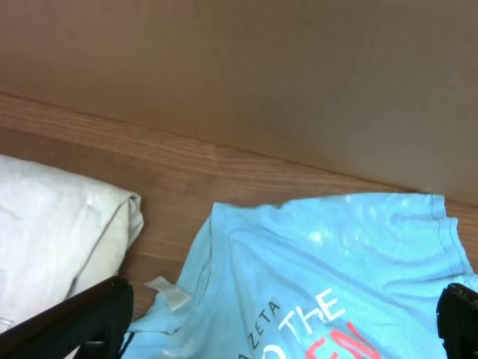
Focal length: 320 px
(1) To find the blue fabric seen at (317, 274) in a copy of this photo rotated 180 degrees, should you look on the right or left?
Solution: left
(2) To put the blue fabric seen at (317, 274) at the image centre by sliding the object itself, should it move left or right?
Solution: left
